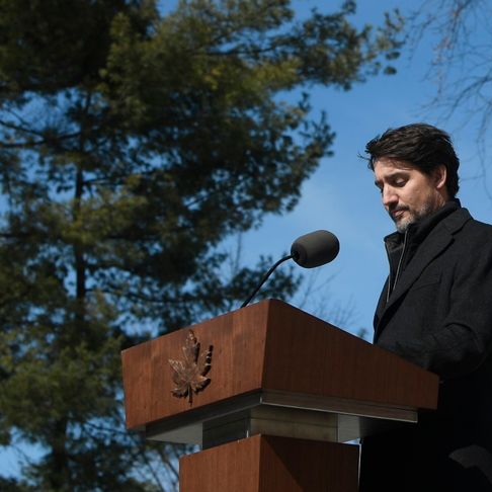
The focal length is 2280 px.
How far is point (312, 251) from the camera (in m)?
5.40
